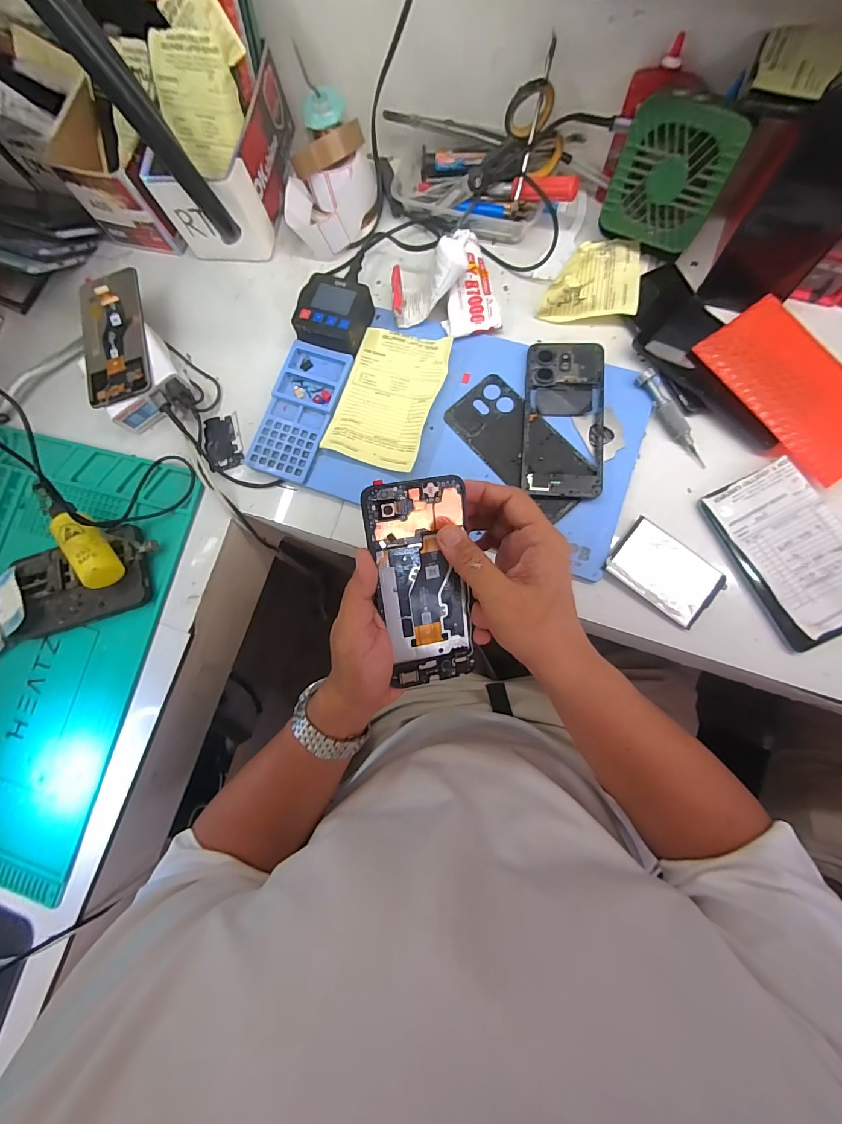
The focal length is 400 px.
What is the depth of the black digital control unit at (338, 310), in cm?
43.6
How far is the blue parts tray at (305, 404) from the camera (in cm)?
43.4
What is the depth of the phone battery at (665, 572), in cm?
37.7
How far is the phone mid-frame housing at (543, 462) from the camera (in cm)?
40.5
